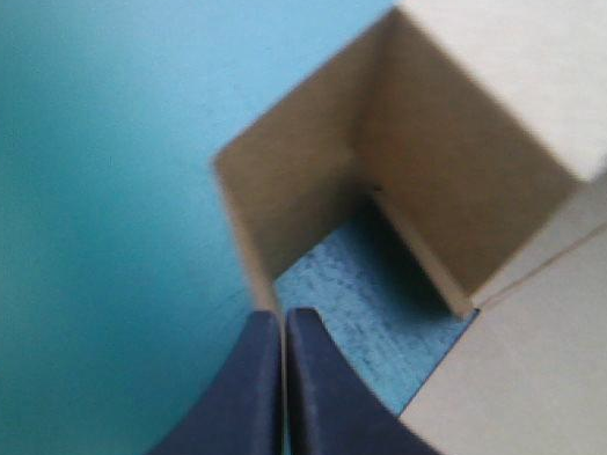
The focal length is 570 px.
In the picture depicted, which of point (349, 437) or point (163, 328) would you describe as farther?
point (163, 328)

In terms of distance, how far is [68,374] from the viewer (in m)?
0.37

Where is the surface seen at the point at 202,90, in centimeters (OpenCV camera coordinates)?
(-7.6, -10.2, 42.1)

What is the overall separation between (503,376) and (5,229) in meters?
0.35

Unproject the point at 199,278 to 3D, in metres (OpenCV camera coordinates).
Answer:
(-0.070, 0.035, 0.388)

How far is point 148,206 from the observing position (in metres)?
0.40

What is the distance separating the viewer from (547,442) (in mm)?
367

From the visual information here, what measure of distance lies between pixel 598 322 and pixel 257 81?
283 millimetres

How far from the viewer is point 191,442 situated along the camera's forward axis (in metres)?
0.07

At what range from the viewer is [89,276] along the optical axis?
0.39 metres

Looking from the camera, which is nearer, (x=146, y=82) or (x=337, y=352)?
(x=337, y=352)

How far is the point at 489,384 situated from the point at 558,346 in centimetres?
5.2

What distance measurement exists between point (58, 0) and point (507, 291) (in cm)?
39.8

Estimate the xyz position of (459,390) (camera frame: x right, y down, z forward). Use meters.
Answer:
(0.098, 0.103, 0.373)

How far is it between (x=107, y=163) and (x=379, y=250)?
0.667 feet

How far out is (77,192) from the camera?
1.317ft

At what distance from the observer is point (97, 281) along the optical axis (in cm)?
38.6

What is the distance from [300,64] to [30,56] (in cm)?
20.6

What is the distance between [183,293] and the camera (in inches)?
15.17

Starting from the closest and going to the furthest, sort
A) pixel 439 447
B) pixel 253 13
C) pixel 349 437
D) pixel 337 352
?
1. pixel 349 437
2. pixel 337 352
3. pixel 439 447
4. pixel 253 13

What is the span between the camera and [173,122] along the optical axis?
41.5 cm

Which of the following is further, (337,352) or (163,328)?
(163,328)

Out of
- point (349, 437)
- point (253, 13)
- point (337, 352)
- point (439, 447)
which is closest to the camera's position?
point (349, 437)
